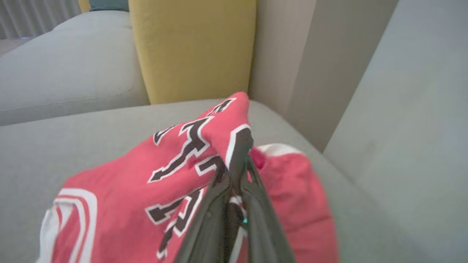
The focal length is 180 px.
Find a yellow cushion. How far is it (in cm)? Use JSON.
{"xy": [193, 47], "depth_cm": 43.2}
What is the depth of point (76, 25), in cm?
111.8
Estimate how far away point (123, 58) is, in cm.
71.4
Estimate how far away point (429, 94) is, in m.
0.356
